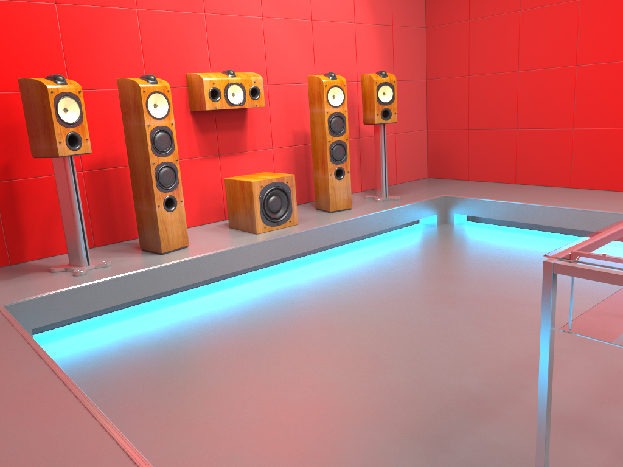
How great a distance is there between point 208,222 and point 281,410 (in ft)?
7.63

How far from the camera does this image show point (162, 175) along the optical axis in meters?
3.18

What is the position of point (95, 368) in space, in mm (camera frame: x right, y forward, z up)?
(-956, 2384, -596)

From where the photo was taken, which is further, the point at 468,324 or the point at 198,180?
the point at 198,180

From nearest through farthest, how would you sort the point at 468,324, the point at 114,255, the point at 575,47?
the point at 468,324 < the point at 114,255 < the point at 575,47

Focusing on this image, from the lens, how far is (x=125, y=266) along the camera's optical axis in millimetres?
3059

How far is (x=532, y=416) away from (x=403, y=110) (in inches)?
155

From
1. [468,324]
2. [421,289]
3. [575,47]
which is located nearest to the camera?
[468,324]

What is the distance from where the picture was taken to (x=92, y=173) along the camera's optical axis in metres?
3.46

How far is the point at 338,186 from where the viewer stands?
4170 millimetres

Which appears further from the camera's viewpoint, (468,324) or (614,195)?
(614,195)

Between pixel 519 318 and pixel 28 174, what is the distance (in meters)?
2.87

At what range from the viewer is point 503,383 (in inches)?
80.4

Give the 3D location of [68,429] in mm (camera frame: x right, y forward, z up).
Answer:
(-663, 1471, -535)

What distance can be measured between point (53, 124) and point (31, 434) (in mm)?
1776

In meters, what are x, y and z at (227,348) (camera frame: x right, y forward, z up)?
(-0.39, 2.50, -0.53)

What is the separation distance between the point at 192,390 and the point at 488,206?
9.87 ft

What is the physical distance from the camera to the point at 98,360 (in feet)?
8.07

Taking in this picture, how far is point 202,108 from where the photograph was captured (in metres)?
3.71

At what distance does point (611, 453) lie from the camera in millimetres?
1617

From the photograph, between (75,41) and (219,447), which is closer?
(219,447)

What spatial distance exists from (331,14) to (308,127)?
38.5 inches

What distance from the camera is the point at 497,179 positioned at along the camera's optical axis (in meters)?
5.09
